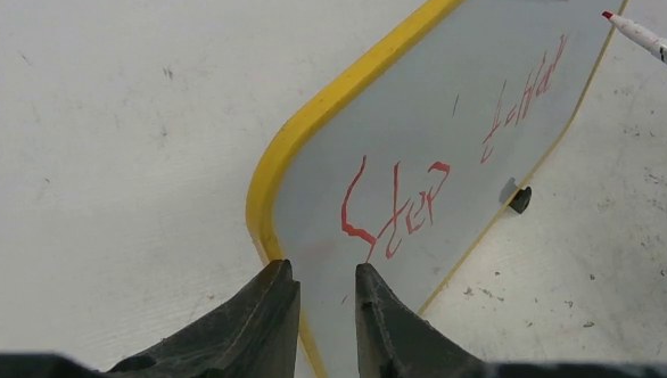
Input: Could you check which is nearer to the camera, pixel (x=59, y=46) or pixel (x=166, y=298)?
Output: Pixel (x=166, y=298)
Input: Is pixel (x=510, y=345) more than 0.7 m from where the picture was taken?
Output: No
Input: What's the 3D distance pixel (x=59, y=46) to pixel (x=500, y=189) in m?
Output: 0.390 m
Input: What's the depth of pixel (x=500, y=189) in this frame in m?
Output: 0.370 m
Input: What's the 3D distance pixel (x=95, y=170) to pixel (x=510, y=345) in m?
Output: 0.368 m
